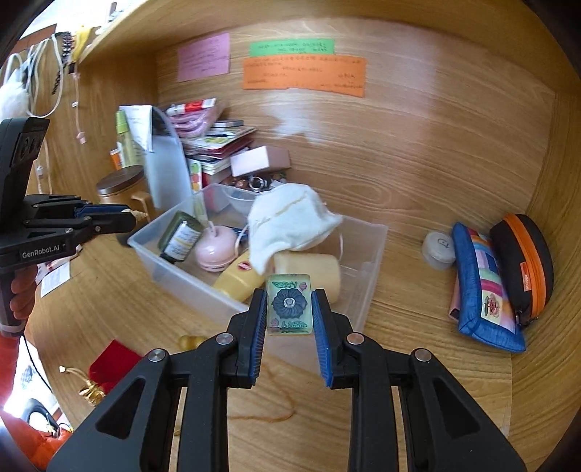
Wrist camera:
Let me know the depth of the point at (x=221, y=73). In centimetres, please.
30.4 centimetres
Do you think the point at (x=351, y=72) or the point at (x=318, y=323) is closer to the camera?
The point at (x=318, y=323)
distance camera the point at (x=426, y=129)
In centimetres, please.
23.6 centimetres
